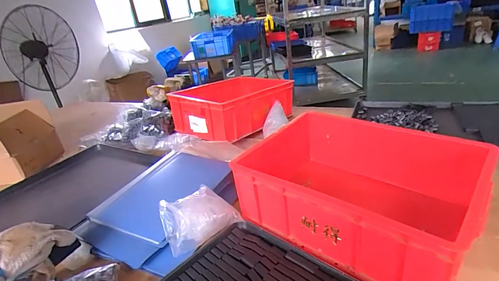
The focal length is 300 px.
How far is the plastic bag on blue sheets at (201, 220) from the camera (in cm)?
63.9
